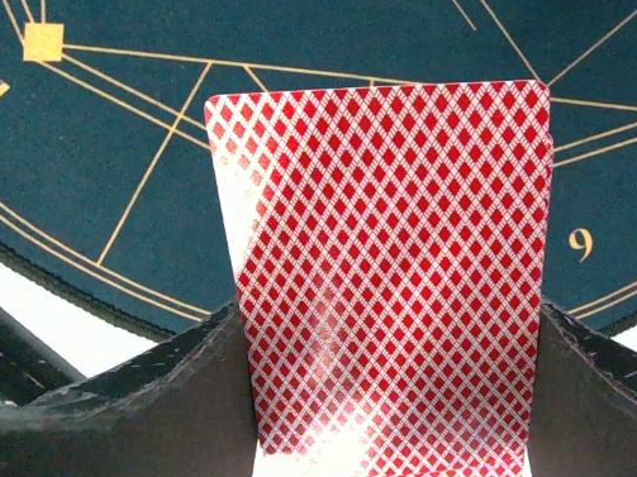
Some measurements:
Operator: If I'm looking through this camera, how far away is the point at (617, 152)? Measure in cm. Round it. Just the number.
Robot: 25
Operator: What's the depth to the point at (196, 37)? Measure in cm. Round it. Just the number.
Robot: 25
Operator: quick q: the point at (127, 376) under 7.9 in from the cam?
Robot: Yep
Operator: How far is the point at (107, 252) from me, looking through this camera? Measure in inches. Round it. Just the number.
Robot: 11
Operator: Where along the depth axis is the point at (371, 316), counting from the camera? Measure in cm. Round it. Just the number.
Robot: 11
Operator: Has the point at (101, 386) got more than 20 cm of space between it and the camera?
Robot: Nope
